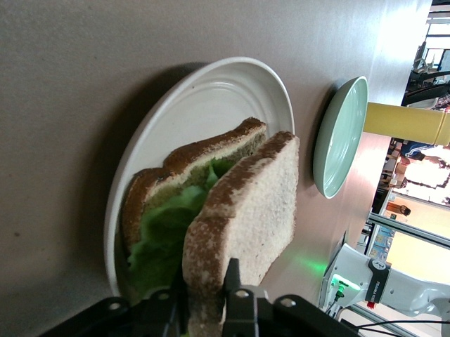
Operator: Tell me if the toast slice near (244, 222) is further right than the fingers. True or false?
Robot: True.
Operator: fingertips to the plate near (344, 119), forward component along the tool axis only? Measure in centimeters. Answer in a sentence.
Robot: Ignoring sideways offset, the plate near (344, 119) is ahead of the fingertips along the gripper's axis by 32.1 cm.
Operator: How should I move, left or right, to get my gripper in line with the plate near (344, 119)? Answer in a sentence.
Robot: Compared with the jaws, the plate near (344, 119) is off to the right.
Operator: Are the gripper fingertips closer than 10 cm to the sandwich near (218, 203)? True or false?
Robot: True.
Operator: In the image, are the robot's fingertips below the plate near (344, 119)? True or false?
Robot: True.
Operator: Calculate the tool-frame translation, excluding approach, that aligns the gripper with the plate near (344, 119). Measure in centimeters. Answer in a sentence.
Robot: The alignment correction needed for the plate near (344, 119) in the gripper's frame is 21.5 cm right and 12.6 cm up.
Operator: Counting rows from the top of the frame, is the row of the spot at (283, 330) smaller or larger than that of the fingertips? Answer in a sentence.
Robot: The row number is larger for the spot at (283, 330).
